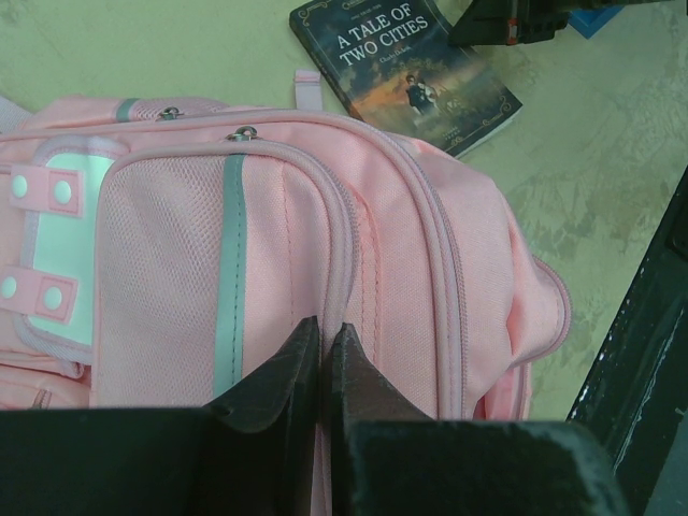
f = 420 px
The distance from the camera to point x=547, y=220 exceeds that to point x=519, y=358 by 27.9 cm.
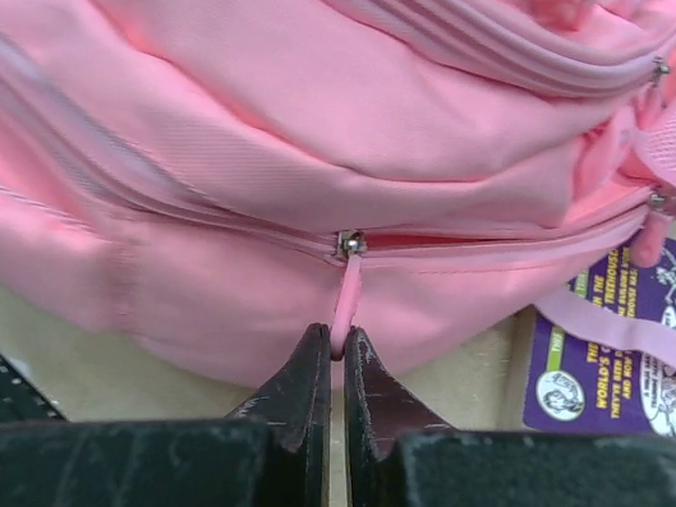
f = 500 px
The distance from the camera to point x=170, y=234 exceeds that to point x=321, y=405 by 4.9 cm.
